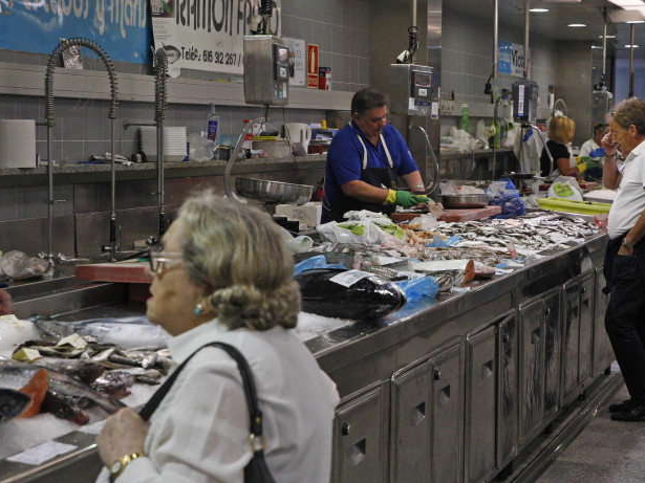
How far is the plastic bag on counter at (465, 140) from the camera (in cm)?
1012.5
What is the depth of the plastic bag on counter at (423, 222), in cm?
524.6
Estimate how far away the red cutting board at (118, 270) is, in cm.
323.4
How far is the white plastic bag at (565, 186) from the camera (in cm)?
730.1
